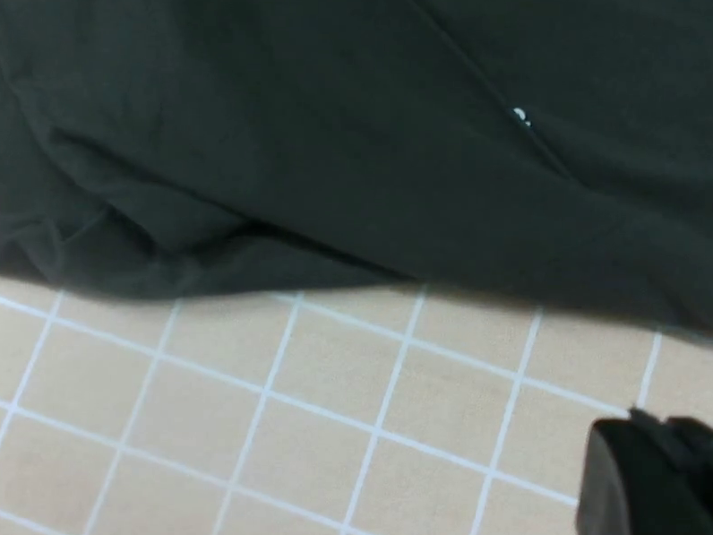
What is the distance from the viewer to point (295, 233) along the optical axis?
34.4 cm

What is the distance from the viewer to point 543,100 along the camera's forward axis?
340 millimetres

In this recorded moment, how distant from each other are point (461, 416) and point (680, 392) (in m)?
0.088

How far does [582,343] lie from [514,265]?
43 mm

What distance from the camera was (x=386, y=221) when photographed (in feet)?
1.102

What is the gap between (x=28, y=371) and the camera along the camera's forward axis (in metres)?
0.345

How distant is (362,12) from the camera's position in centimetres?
35.0

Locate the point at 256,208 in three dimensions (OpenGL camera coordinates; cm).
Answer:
(-4.2, 2.5, -33.8)

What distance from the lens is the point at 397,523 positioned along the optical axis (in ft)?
1.065

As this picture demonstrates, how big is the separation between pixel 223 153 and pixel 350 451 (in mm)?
135

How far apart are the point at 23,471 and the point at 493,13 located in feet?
0.902

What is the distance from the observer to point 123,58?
13.90 inches

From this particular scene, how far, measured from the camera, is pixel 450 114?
341 mm

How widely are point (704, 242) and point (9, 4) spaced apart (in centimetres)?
31.7

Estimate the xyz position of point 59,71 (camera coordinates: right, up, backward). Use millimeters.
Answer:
(-130, 86, -357)

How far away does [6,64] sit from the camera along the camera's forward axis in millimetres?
362

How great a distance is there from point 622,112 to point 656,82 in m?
0.019

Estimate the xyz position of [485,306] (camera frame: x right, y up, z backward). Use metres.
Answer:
(0.054, -0.016, -0.341)
